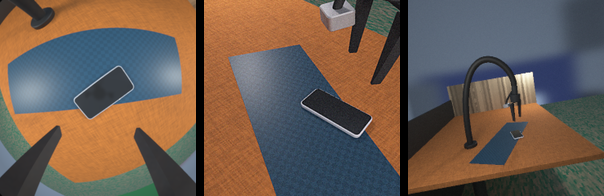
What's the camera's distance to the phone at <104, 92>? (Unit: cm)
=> 20.2 centimeters
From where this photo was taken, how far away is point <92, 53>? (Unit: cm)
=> 19.1 centimeters
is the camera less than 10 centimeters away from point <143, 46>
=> no
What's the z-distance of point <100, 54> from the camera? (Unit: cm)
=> 19.1 centimeters
